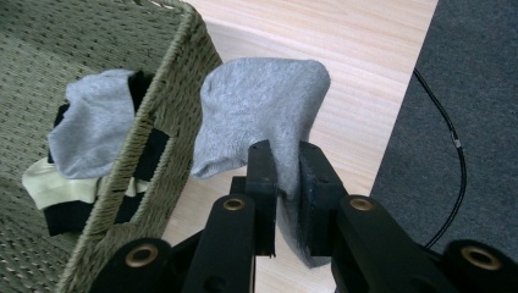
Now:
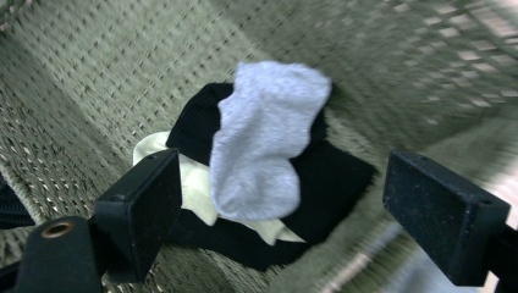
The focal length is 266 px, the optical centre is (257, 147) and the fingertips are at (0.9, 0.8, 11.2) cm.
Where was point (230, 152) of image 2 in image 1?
[66, 139]
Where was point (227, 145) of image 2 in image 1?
[59, 134]
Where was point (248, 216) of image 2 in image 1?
[88, 174]
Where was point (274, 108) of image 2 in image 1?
[98, 102]
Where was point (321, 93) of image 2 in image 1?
[123, 80]
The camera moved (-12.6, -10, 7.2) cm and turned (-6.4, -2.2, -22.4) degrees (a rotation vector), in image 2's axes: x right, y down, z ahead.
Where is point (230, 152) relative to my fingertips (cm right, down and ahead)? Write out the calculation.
Match in image 1: (66, 139)
Lens distortion: small
Without the rotation = (66, 139) rotated by (6.4, 2.2, 22.4) degrees = (99, 40)
Shift in x = 99 − 230 = -131 px
Pixels from centre = 99 − 257 = -158 px
Depth = (focal length × move right − pixels from centre × move ahead) ÷ shift = (266 × (-12.6) − (-158) × 7.2) ÷ (-131) = (-3351.6 − (-1137.6)) ÷ (-131) = -2214 ÷ (-131) = 16.9 cm
Right of the camera = (x − centre x) × depth ÷ focal length = (230 − 257) × 16.9 ÷ 266 = -1.7 cm
Down from the camera = (y − centre y) × depth ÷ focal length = (152 − 147) × 16.9 ÷ 266 = 0.3 cm
Offset = (right, down, depth) − fingertips = (-1.7, 0.3, 16.9) − (0.9, 0.8, 11.2) = (-2.6, -0.5, 5.7) cm
Between the fingers? no
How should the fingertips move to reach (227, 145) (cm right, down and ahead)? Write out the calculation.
Match in image 1: (59, 134)
Lens distortion: small
Without the rotation = (59, 134) rotated by (6.4, 2.2, 22.4) degrees = (95, 32)
Shift in x = 95 − 227 = -132 px
Pixels from centre = 95 − 257 = -162 px
Depth = (focal length × move right − pixels from centre × move ahead) ÷ shift = (266 × (-12.6) − (-162) × 7.2) ÷ (-132) = (-3351.6 − (-1166.4)) ÷ (-132) = -2185.2 ÷ (-132) = 16.6 cm
Right of the camera = (x − centre x) × depth ÷ focal length = (227 − 257) × 16.6 ÷ 266 = -1.9 cm
Down from the camera = (y − centre y) × depth ÷ focal length = (145 − 147) × 16.6 ÷ 266 = -0.1 cm
Offset = (right, down, depth) − fingertips = (-1.9, -0.1, 16.6) − (0.9, 0.8, 11.2) = (-2.8, -0.9, 5.4) cm
Between the fingers? no
